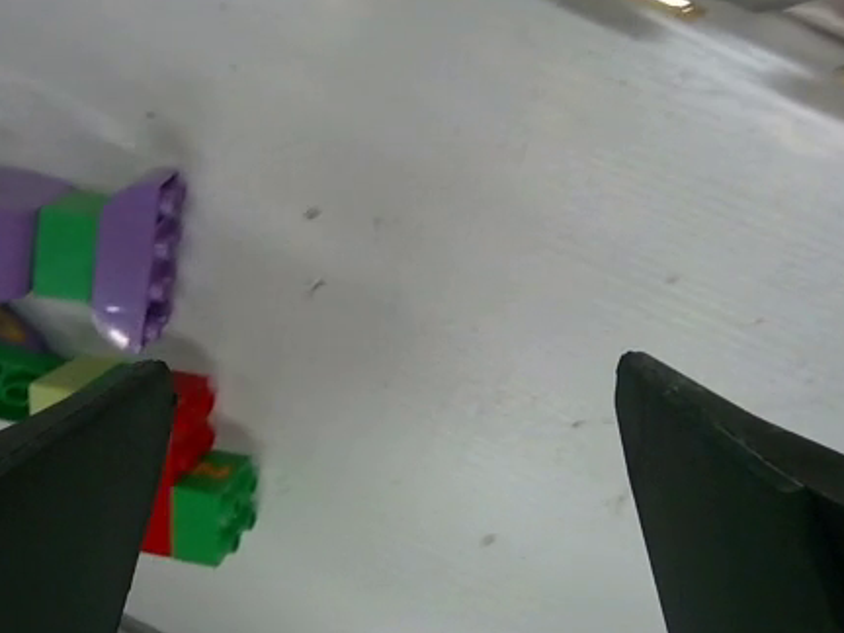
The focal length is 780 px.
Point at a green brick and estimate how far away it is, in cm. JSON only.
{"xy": [67, 237], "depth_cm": 26.2}
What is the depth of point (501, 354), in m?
0.284
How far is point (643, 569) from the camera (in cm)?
29.5
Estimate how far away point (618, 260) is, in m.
0.268
